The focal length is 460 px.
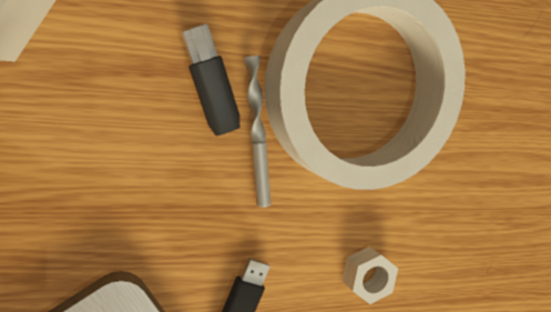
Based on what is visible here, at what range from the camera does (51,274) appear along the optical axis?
21.6 centimetres

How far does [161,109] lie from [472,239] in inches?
8.16

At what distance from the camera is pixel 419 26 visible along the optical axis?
9.18 inches

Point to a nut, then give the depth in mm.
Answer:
[376,282], 271 mm

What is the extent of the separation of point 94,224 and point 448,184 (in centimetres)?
20.1

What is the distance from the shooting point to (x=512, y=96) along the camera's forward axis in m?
0.285

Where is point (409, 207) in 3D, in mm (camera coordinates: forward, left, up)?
(275, -79, -30)

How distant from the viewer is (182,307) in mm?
240

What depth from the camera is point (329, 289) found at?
0.879ft

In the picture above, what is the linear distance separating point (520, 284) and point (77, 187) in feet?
0.938

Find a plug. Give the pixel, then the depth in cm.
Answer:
(211, 81), 21.3 cm

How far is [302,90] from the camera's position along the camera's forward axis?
0.707ft

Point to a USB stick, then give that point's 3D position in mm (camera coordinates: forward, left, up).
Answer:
(242,302), at (242, 18, -78)

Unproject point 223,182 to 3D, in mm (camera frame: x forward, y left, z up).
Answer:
(236, 27, -14)

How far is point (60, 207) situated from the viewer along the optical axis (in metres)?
0.212

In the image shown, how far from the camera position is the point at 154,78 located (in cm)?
21.6
